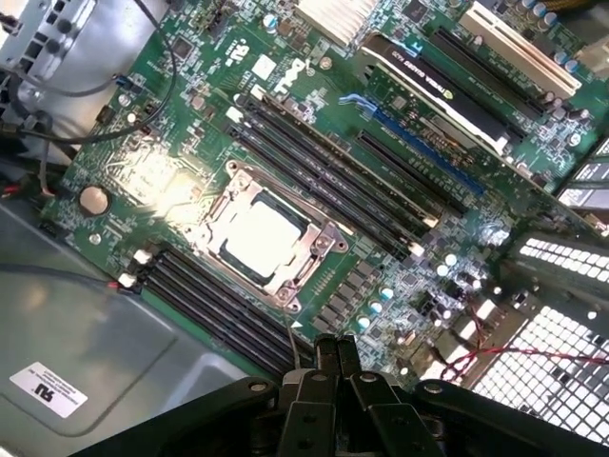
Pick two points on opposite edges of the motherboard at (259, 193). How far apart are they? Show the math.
Physical span ≈ 30.7 cm
Edge pixels: (59, 193), (551, 193)
Apparent span = 551 - 59 = 492 px
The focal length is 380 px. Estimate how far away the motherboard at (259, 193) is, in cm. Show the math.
Depth = focal length · physical span / apparent span = 380 · 30.7 / 492 = 23.7 cm
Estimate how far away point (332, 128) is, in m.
0.259
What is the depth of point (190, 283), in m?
0.271
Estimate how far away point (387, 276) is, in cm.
27.0
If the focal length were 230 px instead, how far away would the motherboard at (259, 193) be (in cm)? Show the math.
Depth = focal length · physical span / apparent span = 230 · 30.7 / 492 = 14.4 cm
